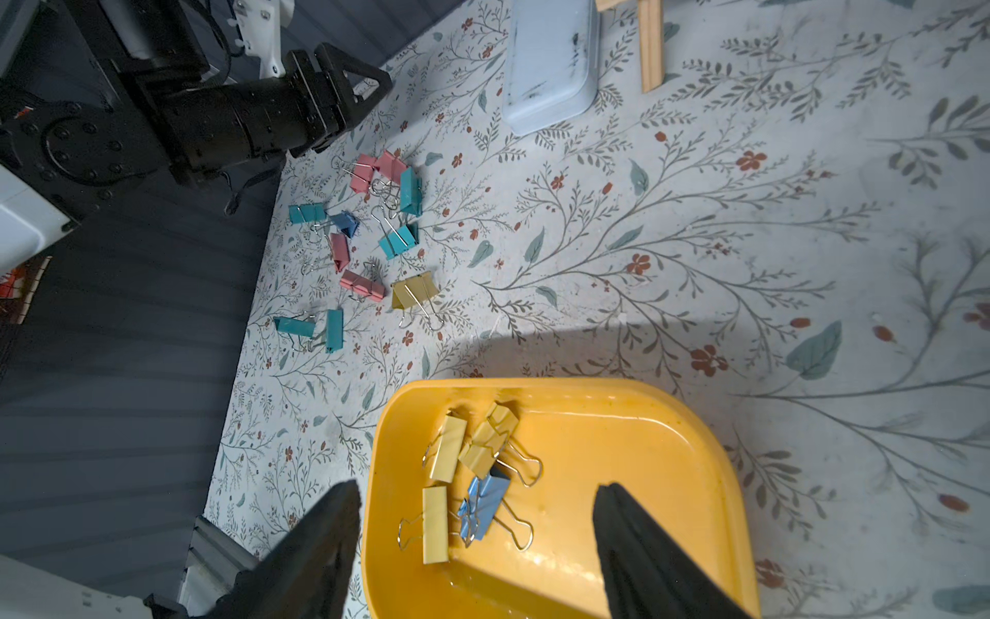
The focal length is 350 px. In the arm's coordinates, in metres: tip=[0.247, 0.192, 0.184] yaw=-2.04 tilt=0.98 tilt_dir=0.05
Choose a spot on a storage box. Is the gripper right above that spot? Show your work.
Storage box: at (617, 439)
Going straight down, the gripper lands at: (640, 465)
Offset right in the image ≈ -0.013 m
Offset up in the image ≈ 0.015 m
Image right, in the arm's axes = (cos(yaw), sin(yaw)) = (cos(-2.04), sin(-2.04)) = (-0.452, -0.892)
Image up, in the arm's axes = (-sin(yaw), cos(yaw)) = (0.892, -0.452)
Move = offset right × image right + offset up × image up = -0.013 × (-0.452, -0.892) + 0.015 × (0.892, -0.452) = (0.019, 0.005) m
New position = tip + move = (0.247, 0.192) + (0.019, 0.005) = (0.266, 0.197) m
Length of the move = √(0.019² + 0.005²) = 0.01965 m
Lined up (within 0.02 m)? 0.01965 < 0.02, so yes
